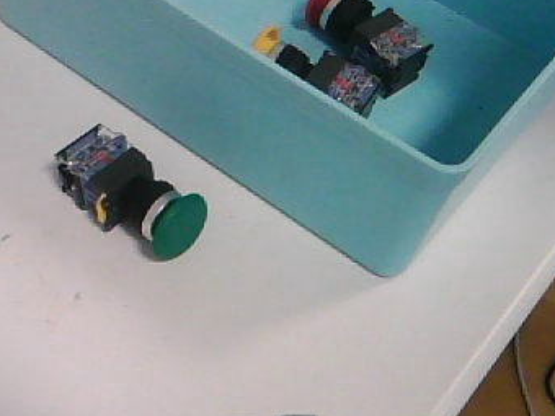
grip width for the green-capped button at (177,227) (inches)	1.4
